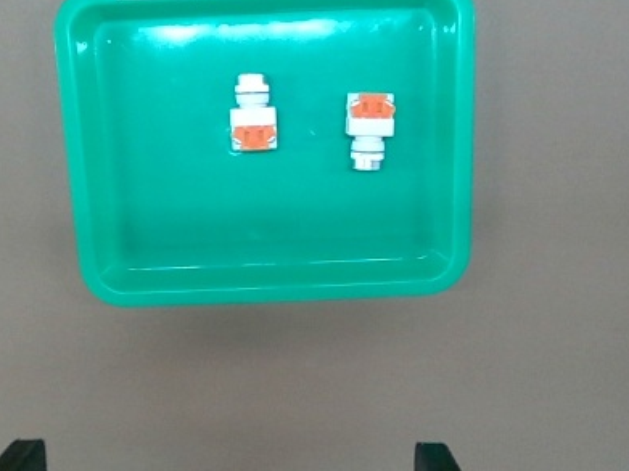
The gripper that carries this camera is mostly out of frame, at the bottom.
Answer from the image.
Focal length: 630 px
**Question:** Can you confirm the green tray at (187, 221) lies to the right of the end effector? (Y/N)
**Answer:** N.

